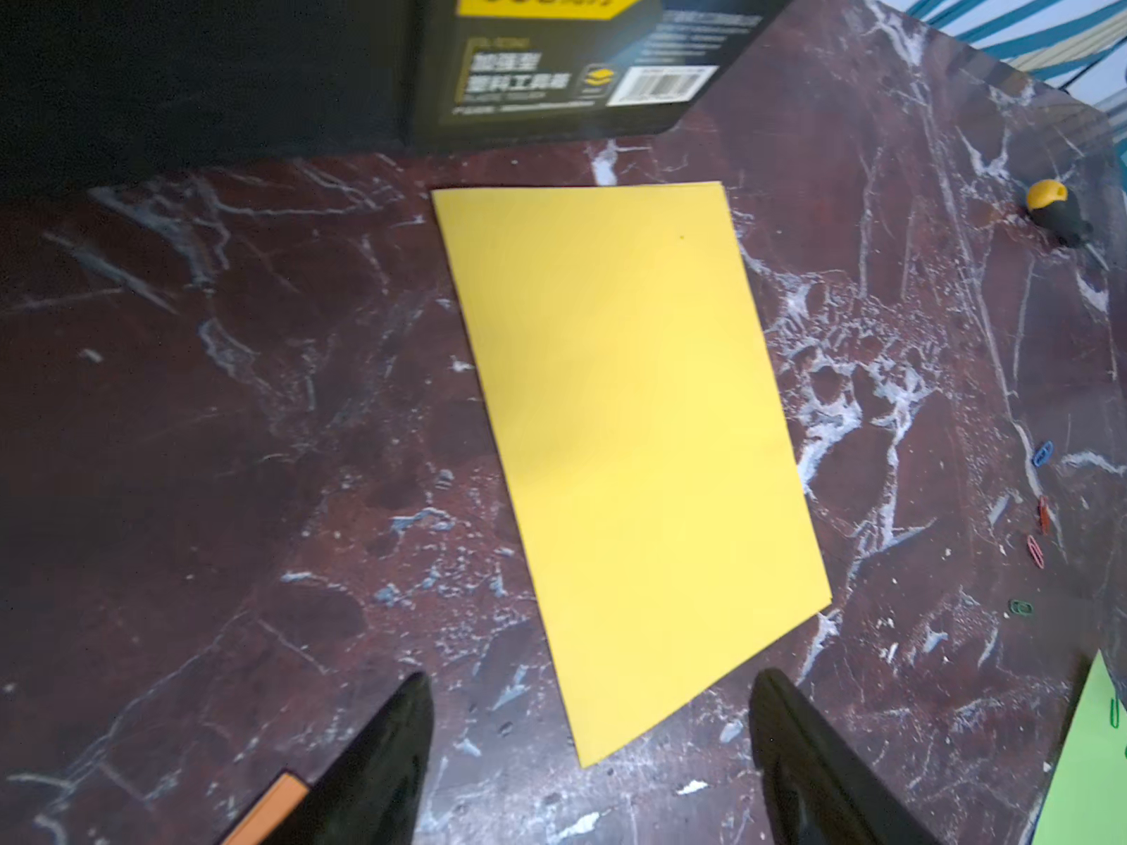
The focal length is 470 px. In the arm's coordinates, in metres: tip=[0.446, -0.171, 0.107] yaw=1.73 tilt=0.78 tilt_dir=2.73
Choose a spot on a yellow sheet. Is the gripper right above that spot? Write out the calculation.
Yellow sheet: at (630, 439)
Where the gripper would land: (482, 607)
Error right in the picture ≈ 0.061 m
Error up in the picture ≈ 0.060 m
Picture right, in the arm's axes = (cos(yaw), sin(yaw)) = (cos(1.73), sin(1.73)) = (-0.159, 0.987)
Picture up, in the arm's axes = (-sin(yaw), cos(yaw)) = (-0.987, -0.159)
Move = error right · picture right + error up · picture up = 0.061 · (-0.159, 0.987) + 0.060 · (-0.987, -0.159) = (-0.069, 0.051) m
New position = tip + move = (0.446, -0.171) + (-0.069, 0.051) = (0.377, -0.120) m
Length of the move = √((-0.069)² + 0.051²) = 0.086 m
Lined up (within 0.02 m)? 0.086 ≥ 0.02, so no
